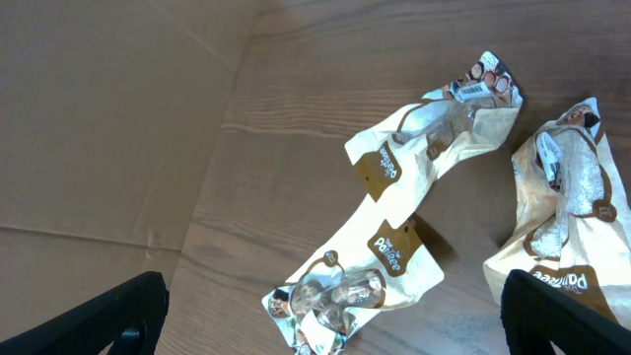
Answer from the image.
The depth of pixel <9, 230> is 16.2 in.
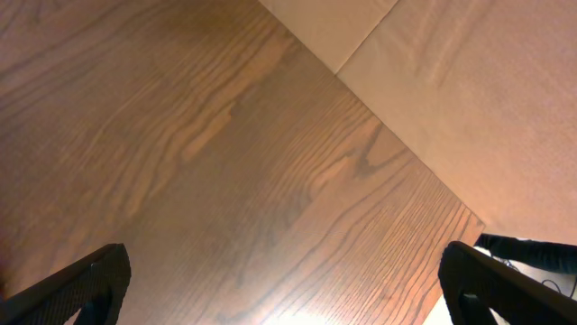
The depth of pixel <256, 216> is 17.5 in.
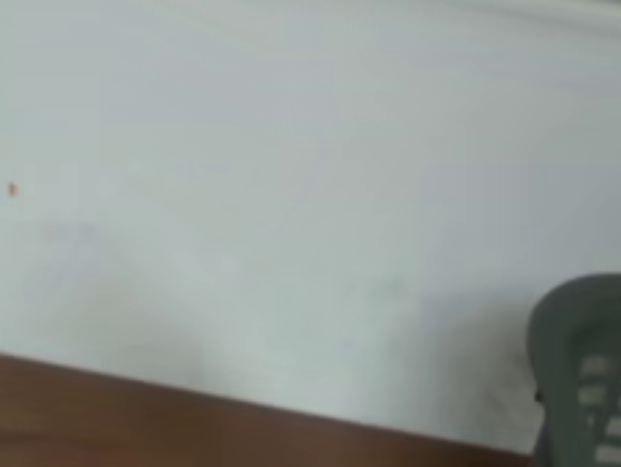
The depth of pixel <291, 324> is 26.0 in.
